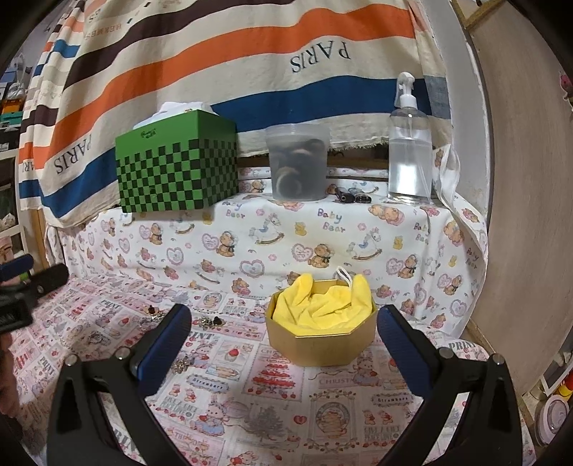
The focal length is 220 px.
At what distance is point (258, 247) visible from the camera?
30.1cm

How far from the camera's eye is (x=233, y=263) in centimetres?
31.2

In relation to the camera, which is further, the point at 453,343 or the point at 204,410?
the point at 453,343

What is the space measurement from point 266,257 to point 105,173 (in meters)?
0.363

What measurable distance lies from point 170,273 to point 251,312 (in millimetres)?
169

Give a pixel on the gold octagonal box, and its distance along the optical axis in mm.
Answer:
[320, 344], 186 mm

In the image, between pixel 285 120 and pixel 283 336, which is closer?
pixel 283 336

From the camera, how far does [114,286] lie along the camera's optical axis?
326 mm

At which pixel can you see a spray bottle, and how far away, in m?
(410, 143), 0.260 m

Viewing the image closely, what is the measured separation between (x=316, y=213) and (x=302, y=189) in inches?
1.69

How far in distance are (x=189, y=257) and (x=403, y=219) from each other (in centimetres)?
31.4

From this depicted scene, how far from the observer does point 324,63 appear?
0.249m

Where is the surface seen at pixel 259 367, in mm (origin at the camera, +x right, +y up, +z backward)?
(-26, -127, -195)

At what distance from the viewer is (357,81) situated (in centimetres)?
25.9

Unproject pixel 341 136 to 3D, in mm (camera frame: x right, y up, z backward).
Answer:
(87, 163, -305)

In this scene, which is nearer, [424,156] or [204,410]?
[204,410]

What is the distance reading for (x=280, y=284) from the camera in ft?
1.035

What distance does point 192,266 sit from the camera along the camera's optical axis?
12.80 inches

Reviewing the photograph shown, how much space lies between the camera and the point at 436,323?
29.5 centimetres
